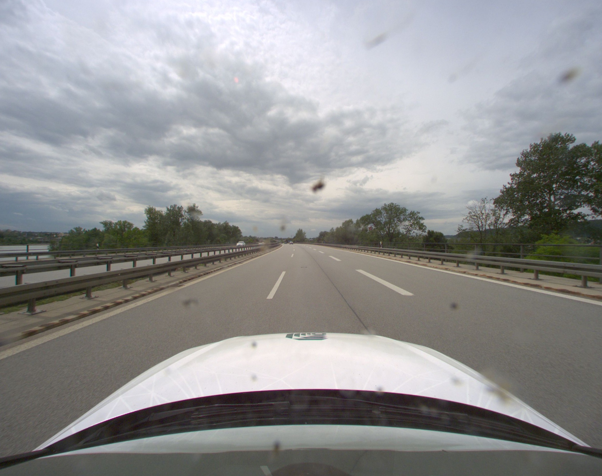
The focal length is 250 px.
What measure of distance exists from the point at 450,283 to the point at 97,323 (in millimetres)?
9218

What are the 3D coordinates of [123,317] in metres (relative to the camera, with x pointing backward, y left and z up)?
(-5.12, 3.66, -1.61)

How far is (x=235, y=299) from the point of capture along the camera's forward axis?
259 inches

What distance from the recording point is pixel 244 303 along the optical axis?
592cm

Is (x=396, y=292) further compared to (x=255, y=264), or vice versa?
(x=255, y=264)

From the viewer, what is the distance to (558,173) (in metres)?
39.8

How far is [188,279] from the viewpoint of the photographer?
10.2m

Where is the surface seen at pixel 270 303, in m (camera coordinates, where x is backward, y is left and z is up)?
(-6.03, 0.75, -1.57)

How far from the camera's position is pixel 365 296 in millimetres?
6375

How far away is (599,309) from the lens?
4.70 m

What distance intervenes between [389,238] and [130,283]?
5989 cm

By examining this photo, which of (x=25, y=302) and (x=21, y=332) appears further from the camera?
(x=25, y=302)

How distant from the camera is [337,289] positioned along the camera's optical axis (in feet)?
24.5

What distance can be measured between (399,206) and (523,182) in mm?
24515

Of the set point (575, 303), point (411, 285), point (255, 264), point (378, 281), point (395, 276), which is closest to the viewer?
point (575, 303)

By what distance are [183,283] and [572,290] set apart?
461 inches

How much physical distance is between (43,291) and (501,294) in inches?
405

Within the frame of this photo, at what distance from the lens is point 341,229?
76.3 metres

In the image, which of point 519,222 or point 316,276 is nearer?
point 316,276

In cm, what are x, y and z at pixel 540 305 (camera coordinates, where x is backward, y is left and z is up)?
(-510, -500, -140)

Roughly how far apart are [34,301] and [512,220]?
5812cm

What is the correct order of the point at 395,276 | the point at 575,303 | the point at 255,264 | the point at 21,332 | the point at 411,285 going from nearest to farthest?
the point at 21,332
the point at 575,303
the point at 411,285
the point at 395,276
the point at 255,264

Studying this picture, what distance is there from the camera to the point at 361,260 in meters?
17.8
